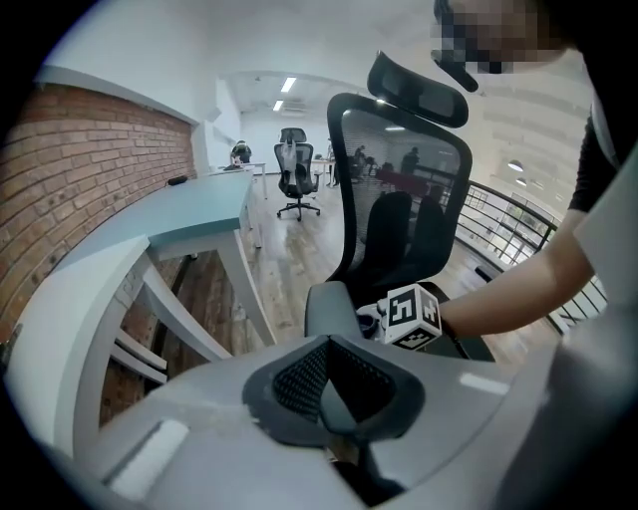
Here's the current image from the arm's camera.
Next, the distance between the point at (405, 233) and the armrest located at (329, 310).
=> 0.34 meters
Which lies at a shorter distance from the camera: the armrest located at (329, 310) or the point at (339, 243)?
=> The armrest located at (329, 310)
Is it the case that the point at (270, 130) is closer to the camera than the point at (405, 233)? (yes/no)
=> No
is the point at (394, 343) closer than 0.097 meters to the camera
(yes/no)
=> No
